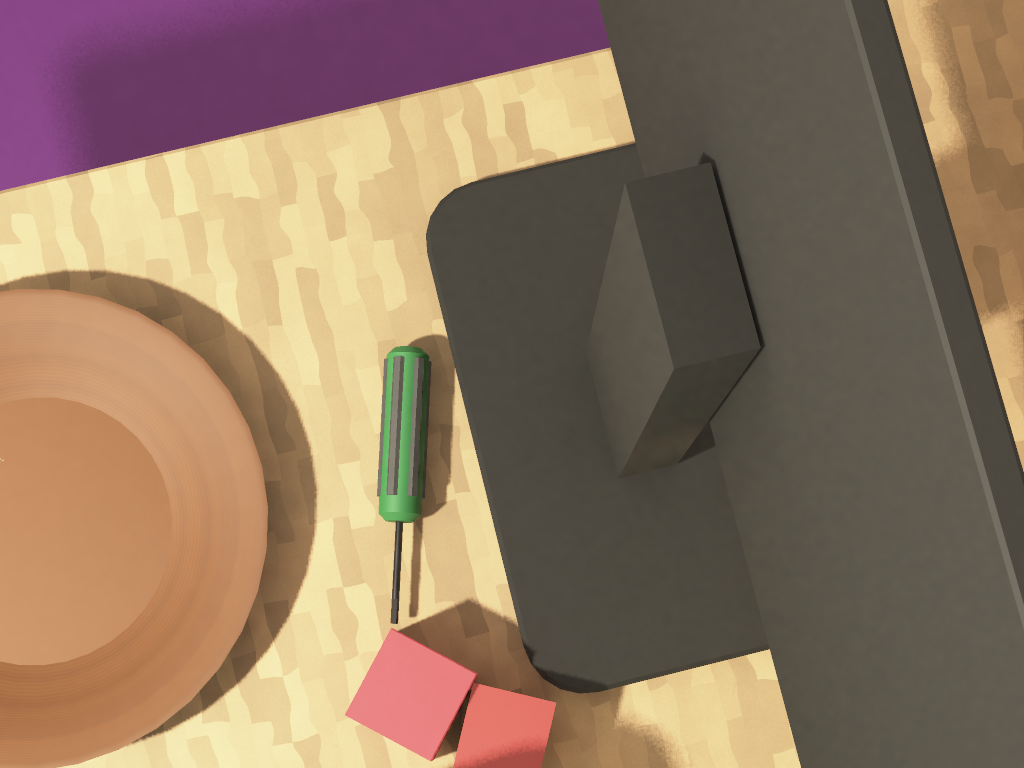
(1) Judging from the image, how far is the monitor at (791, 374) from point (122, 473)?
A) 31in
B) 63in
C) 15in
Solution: C
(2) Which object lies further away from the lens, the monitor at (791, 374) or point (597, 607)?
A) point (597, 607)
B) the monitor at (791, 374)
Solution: A
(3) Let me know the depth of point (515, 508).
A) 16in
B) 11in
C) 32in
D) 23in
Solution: C
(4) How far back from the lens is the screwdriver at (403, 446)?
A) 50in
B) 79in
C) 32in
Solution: C
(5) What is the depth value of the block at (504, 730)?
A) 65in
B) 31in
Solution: B
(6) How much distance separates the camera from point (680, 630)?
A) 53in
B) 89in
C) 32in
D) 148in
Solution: C
